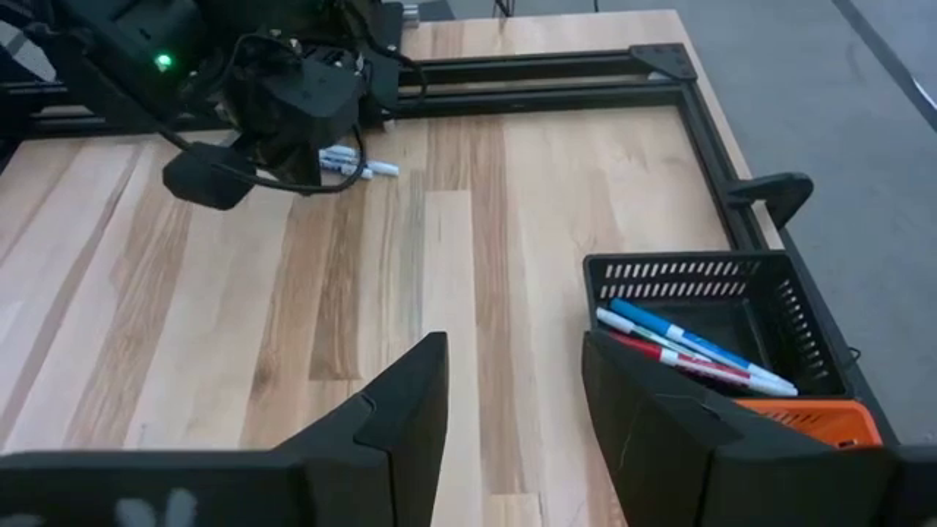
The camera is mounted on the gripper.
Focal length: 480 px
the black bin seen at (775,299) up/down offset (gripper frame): 3.7 inches down.
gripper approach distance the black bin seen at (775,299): 9.0 inches.
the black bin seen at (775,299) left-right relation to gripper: Right.
